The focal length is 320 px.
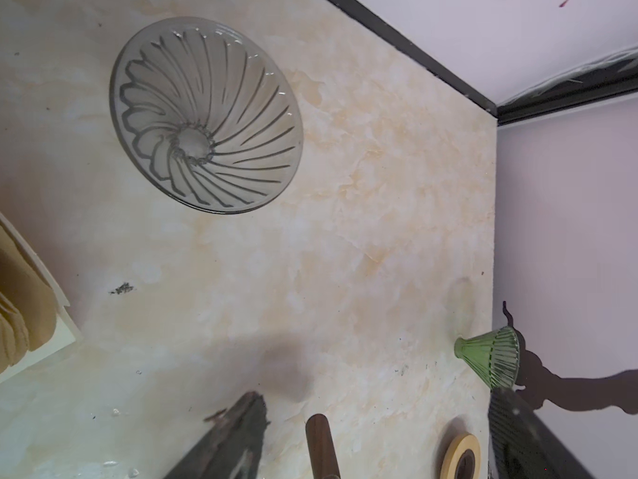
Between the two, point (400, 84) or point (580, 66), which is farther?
point (580, 66)

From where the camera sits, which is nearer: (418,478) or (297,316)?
(297,316)

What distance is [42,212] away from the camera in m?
0.235

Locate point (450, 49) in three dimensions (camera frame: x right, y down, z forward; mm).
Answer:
(212, -285, 469)

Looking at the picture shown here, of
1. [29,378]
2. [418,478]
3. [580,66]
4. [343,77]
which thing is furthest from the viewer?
[580,66]

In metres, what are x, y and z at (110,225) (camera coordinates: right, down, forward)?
(-0.142, -0.010, 0.253)

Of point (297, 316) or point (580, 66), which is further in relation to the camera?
point (580, 66)

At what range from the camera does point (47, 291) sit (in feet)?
0.629

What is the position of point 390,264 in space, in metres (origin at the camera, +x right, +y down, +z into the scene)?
(0.097, 0.031, 0.409)

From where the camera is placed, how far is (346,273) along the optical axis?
0.370 metres

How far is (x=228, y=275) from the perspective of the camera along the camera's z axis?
11.73 inches

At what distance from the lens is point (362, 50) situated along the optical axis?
37.8cm

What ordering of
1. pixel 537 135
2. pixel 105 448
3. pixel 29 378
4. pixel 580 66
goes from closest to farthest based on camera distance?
pixel 29 378, pixel 105 448, pixel 580 66, pixel 537 135

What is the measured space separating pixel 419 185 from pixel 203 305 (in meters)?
0.312

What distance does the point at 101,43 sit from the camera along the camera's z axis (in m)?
0.249

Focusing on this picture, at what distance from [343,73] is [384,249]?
0.204 meters

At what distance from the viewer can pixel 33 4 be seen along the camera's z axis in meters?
0.231

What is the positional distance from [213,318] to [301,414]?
0.137 m

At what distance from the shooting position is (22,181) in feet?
0.756

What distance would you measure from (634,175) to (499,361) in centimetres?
36.9

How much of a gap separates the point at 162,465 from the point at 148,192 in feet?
0.642

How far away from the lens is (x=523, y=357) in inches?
22.71

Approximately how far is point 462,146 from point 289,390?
433mm
